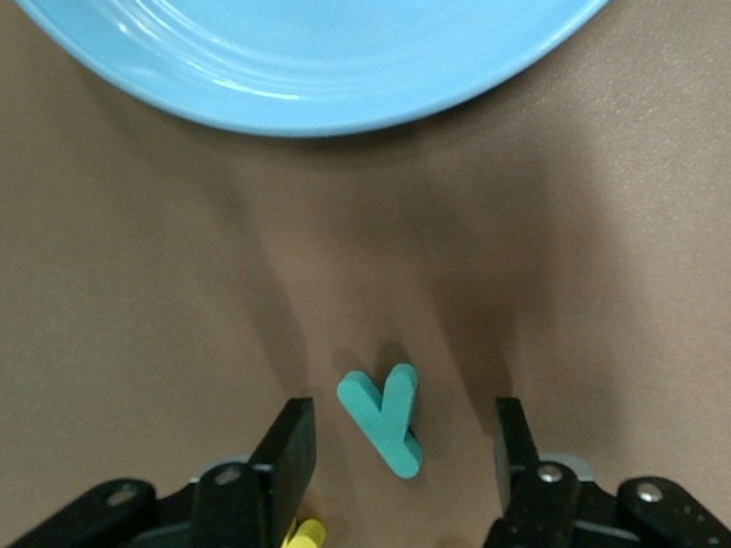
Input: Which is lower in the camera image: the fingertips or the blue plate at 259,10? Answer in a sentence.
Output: In the camera image, the fingertips appear lower than the blue plate at 259,10.
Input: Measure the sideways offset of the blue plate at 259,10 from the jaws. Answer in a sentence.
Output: Seen from the wrist camera, the blue plate at 259,10 is offset from the fingertips by 3.9 cm left.
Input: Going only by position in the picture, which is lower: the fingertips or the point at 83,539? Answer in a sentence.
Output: In the picture, the point at 83,539 appears lower than the fingertips.
